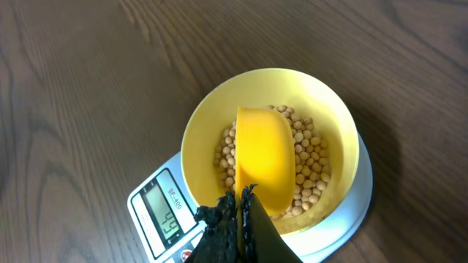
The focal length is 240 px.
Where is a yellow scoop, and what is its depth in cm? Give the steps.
Pixel: (264, 158)
Opposite edges: (235, 161), (295, 161)
Apparent size = 295 − 235 = 60 px
Physical size ≈ 3.1 cm
Depth = focal length × physical size / apparent size = 240 × 3.1 / 60 = 12.4 cm
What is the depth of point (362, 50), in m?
0.26
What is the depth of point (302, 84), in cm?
17.5
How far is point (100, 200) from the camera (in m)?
0.28
